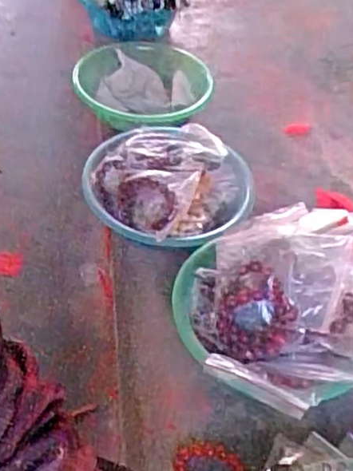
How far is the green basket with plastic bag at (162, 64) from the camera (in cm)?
110.8
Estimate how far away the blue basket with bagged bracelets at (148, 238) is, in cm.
87.8
